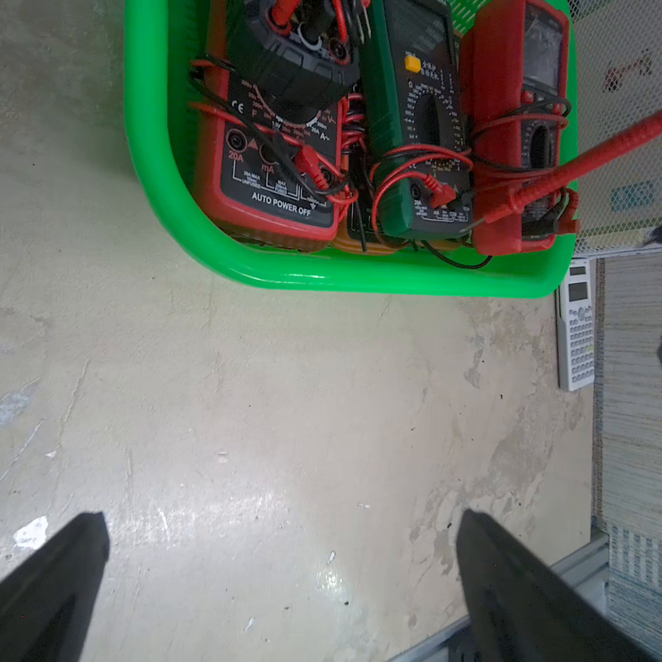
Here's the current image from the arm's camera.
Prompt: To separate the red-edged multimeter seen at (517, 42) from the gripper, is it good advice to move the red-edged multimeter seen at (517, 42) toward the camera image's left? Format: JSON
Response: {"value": "no"}

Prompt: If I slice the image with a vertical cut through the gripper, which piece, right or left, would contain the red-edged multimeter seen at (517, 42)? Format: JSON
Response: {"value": "right"}

